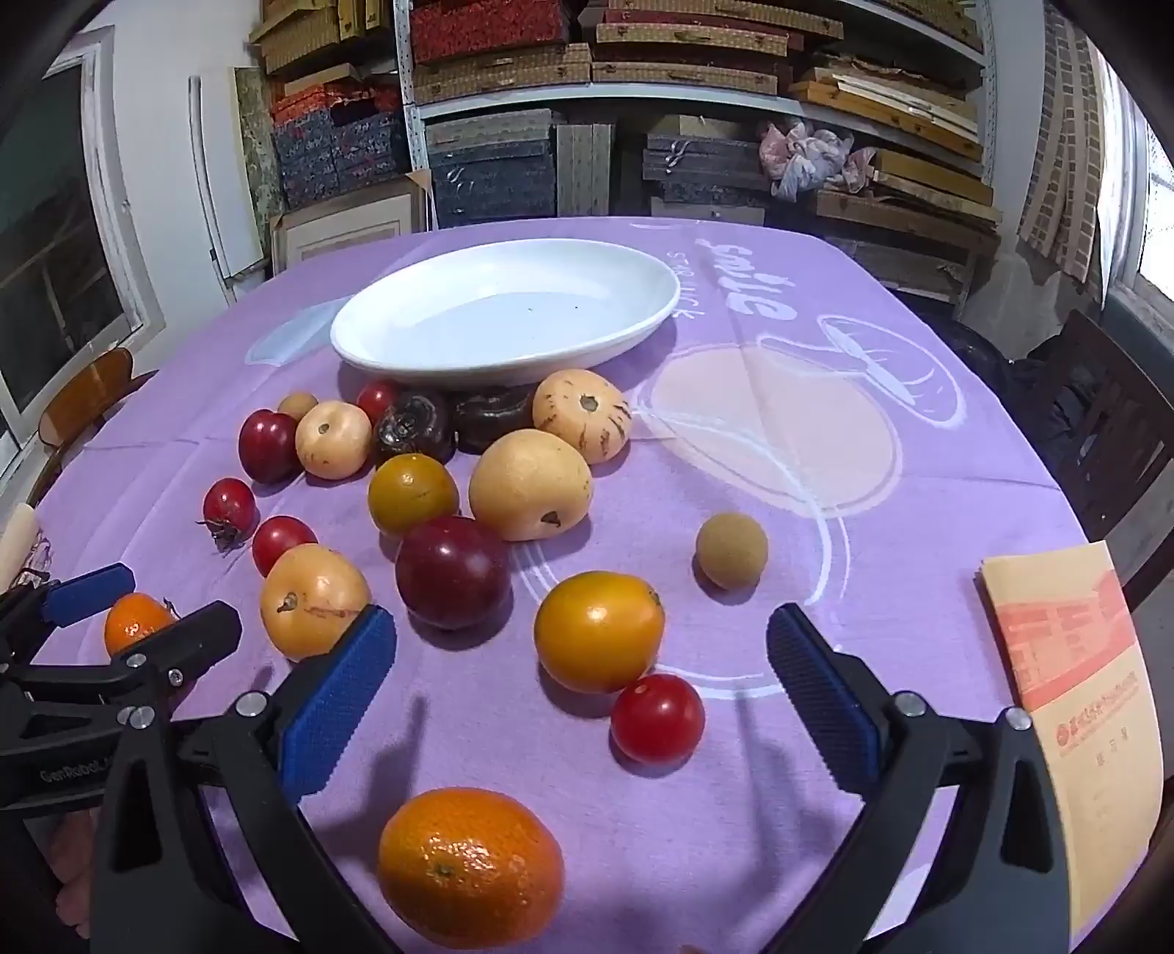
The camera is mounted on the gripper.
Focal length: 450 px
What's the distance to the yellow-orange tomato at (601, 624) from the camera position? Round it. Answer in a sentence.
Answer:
It's roughly 12 cm from the lens.
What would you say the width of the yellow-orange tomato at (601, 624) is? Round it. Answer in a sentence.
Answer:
That'd be about 4 cm.
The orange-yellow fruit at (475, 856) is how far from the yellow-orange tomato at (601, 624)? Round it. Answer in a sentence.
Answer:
That's roughly 7 cm.
